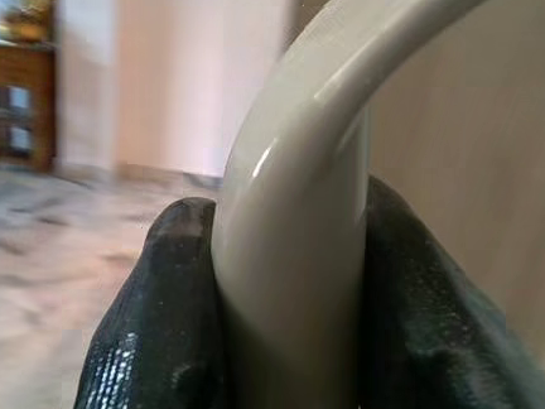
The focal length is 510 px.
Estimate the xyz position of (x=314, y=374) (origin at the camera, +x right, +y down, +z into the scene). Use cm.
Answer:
(0.5, 2.3, 6.9)

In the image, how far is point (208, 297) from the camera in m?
0.065

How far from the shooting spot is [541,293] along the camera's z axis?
829 mm

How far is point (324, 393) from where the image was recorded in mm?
70

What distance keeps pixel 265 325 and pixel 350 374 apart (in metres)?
0.015

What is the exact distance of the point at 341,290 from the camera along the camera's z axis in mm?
65

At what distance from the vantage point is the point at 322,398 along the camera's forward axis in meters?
0.070

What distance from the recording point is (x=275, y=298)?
0.064 meters

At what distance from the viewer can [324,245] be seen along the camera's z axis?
6.3cm

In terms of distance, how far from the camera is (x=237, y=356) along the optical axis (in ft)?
0.224

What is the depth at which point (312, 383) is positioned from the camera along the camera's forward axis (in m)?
0.069

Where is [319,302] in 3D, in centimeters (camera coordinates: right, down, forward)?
(0.6, 1.2, 6.5)

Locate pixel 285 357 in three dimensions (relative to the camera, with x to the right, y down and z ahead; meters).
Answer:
(0.002, 0.020, 0.067)
